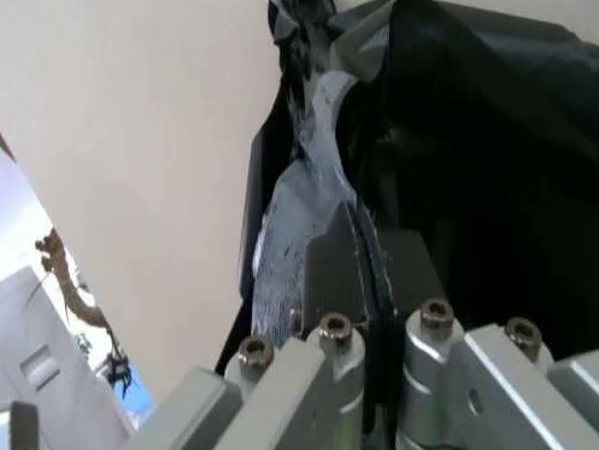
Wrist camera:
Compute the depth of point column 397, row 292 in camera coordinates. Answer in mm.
Approximately 99 millimeters

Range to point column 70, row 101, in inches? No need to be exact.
Approximately 21 inches

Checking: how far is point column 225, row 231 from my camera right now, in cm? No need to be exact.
Approximately 45 centimeters

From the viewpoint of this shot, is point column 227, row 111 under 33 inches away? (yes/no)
Yes

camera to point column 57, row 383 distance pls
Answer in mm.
Approximately 1114 millimeters

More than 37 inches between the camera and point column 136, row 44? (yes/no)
No

